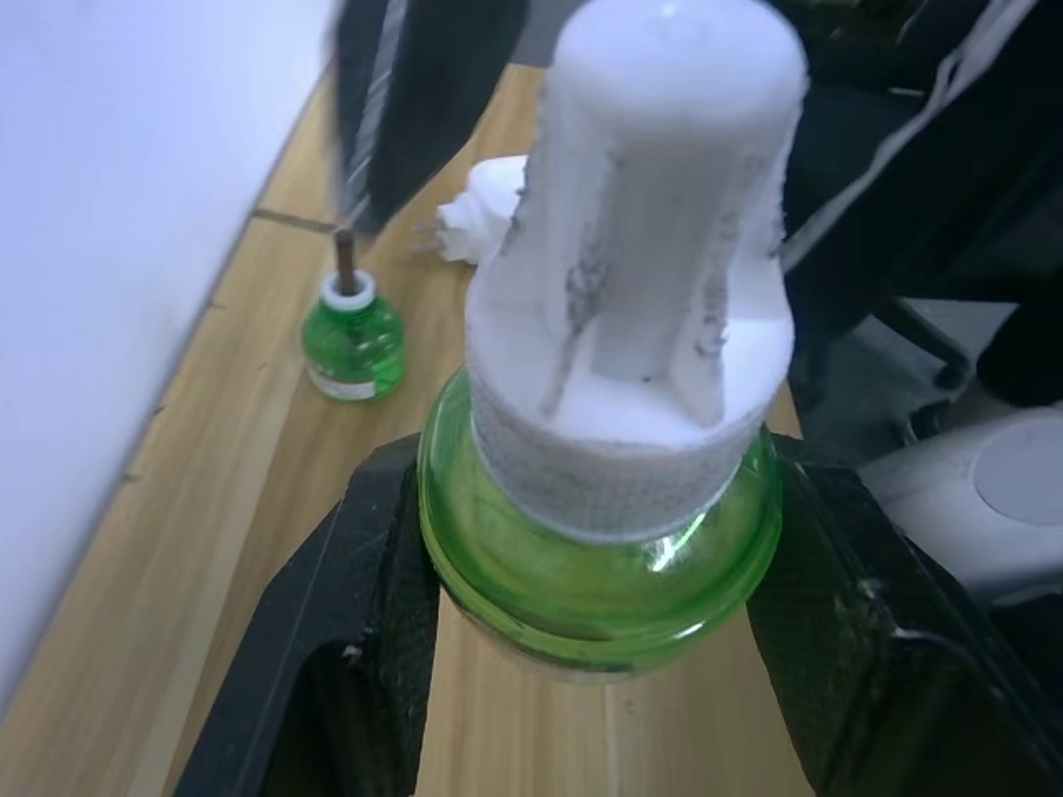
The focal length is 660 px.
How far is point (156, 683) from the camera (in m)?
0.24
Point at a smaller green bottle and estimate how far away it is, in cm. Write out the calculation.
Location: (352, 331)
Endpoints: (308, 315), (397, 315)
Size in pixels = 397 - 308 = 89 px
Actual size: about 3.8 cm
Depth = focal length * actual size / size in pixels = 660 * 3.8 / 89 = 28.2 cm
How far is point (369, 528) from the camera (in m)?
0.07
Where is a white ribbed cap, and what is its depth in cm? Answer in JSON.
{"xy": [628, 344], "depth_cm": 5.3}
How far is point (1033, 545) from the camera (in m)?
0.29
